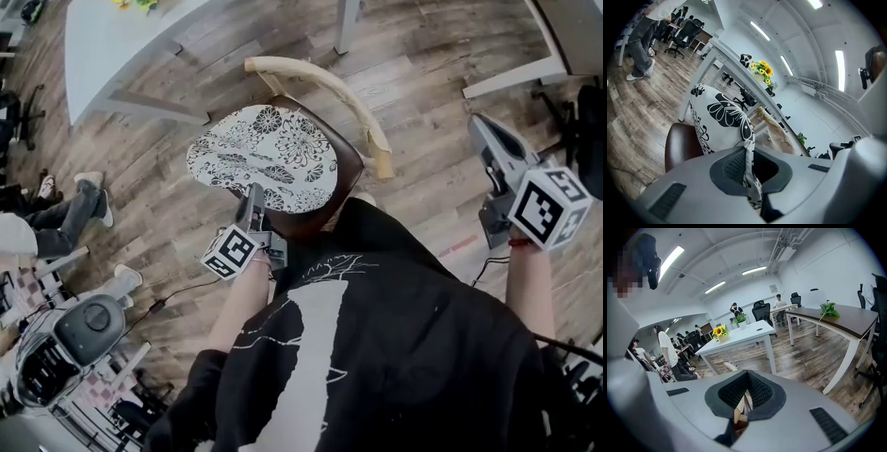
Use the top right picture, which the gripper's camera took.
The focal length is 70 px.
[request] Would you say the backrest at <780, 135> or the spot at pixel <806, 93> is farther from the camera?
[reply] spot at pixel <806, 93>
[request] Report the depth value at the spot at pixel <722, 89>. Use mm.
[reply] 1942
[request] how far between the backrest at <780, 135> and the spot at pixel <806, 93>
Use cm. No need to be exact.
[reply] 427
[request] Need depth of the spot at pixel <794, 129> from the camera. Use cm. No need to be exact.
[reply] 262
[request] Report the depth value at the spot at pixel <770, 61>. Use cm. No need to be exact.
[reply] 347
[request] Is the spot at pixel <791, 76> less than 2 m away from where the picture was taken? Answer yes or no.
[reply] No
